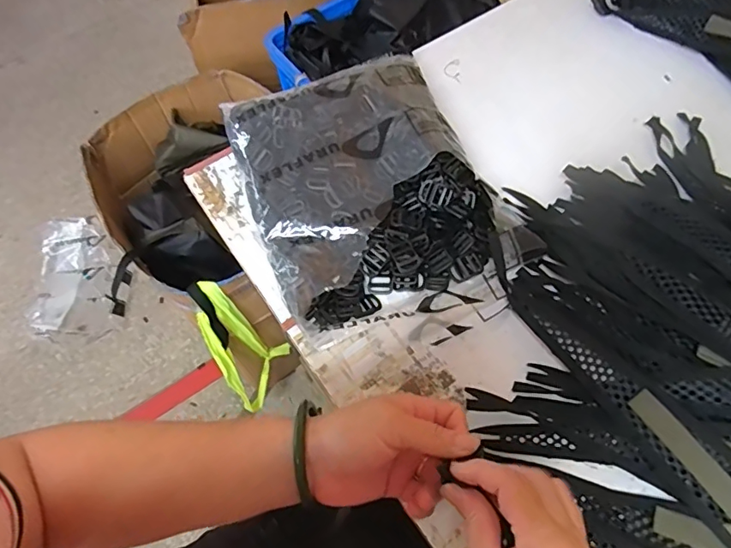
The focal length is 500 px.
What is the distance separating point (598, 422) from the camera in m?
0.453

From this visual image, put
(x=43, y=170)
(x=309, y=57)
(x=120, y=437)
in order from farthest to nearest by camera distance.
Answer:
(x=43, y=170) → (x=309, y=57) → (x=120, y=437)

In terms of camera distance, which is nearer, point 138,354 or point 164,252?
point 164,252

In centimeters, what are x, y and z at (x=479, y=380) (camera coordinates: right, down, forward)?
(11.3, 10.5, 49.3)

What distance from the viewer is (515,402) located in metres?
0.470

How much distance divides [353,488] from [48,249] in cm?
138.4

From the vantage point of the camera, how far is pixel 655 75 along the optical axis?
676mm

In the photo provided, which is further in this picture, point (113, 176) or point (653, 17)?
point (113, 176)

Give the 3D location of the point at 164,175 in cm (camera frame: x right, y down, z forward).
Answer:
(-45.0, -22.2, 114.4)

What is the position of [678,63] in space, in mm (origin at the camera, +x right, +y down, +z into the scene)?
(432, -291, 678)

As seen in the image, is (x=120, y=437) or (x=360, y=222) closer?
(x=120, y=437)

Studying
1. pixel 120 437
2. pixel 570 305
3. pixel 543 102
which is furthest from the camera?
pixel 543 102

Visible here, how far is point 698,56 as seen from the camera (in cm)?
67.3

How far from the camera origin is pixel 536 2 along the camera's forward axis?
29.77 inches

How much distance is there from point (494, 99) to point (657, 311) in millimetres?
365

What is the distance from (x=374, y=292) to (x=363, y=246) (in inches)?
2.06

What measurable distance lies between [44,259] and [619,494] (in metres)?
1.492

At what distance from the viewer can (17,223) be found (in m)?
1.562

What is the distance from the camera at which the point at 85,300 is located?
54.13 inches

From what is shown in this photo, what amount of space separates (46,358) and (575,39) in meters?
1.412

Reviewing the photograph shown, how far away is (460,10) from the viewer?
3.303 feet

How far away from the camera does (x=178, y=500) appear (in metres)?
0.340

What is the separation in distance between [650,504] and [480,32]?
646mm
